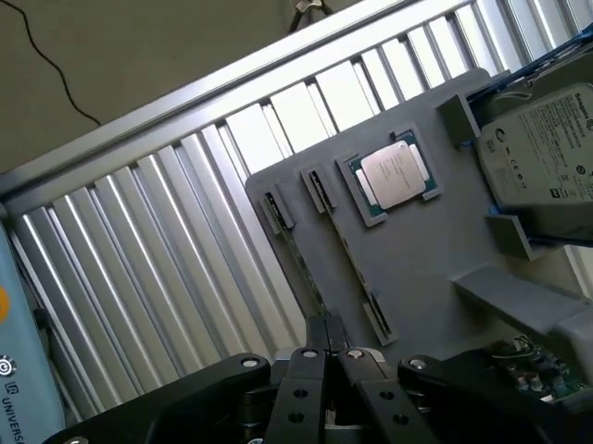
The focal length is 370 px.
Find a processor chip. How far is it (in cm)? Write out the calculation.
Location: (392, 171)
Opposite edges: (369, 185), (421, 161)
Size in pixels = √((421 − 369)² + (185 − 161)²) = 57 px
Physical size ≈ 4.3 cm
Depth = focal length × physical size / size in pixels = 370 × 4.3 / 57 = 27.9 cm
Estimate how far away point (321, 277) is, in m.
0.294
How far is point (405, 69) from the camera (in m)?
0.288
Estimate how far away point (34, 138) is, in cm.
116.3
